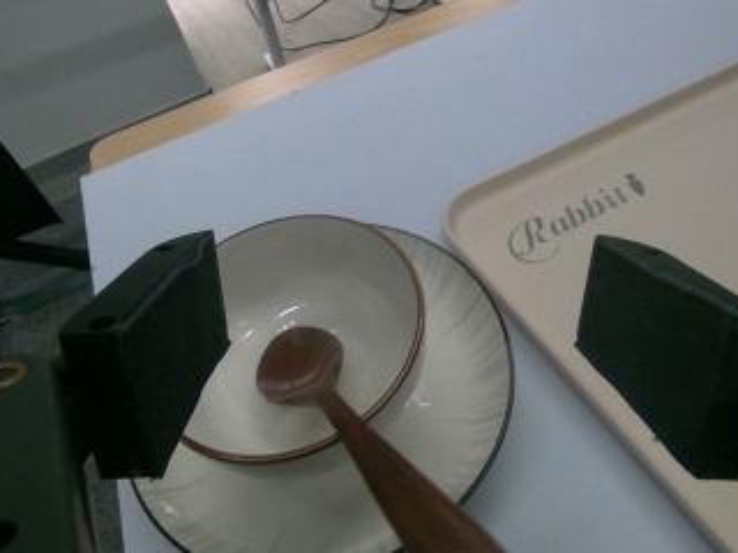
Prompt: Camera-to-surface at (14,167) range? Tell me briefly.
Response: Roughly 1.166 meters from the viewpoint.

Prompt: From where the camera sits, does the surface at (118,54) lie nearer than the surface at (404,61)? Write 1 for yes and 0 for no.
Response: 0

Prompt: Range to the surface at (19,56)? Tell me briefly.
Response: Maybe 1.472 meters.

Prompt: From where the camera is, is the surface at (40,97) the more distant one compared to the surface at (510,47)? Write 1 for yes and 0 for no.
Response: 1

Prompt: Give me the depth of the surface at (674,222). Tell me briefly.
Response: Depth: 0.289 meters.

Prompt: How much is the distance from the surface at (118,54) to the surface at (14,167)? Tell me briefly.
Response: 0.627 meters

